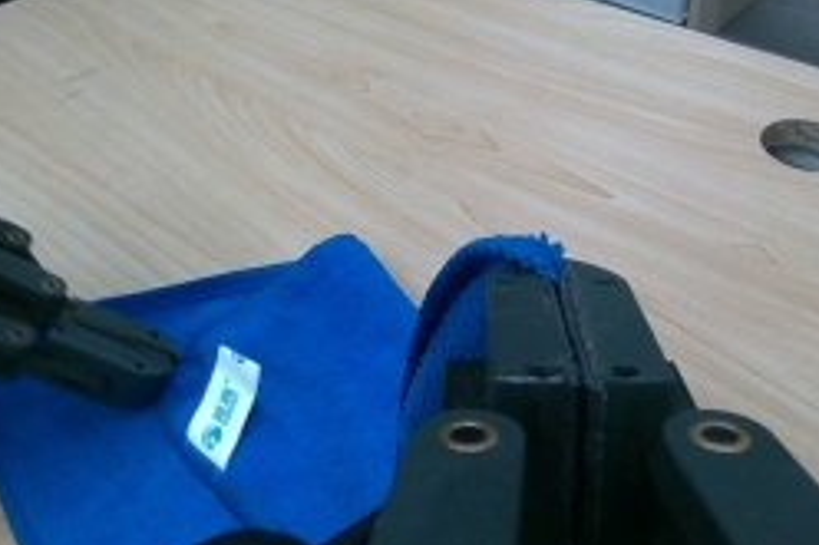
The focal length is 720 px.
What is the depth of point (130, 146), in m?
0.403
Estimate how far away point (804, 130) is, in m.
0.402
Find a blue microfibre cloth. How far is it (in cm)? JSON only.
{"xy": [117, 497], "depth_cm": 24.7}
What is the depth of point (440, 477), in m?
0.064
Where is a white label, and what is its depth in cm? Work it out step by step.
Position in the image: (222, 411)
Edge pixels: (205, 453), (243, 357)
Apparent size = sqrt((243 - 205)^2 + (453 - 357)^2) = 103 px
Physical size ≈ 3.8 cm
Distance from the camera = focal length * physical size / apparent size = 720 * 3.8 / 103 = 26.6 cm
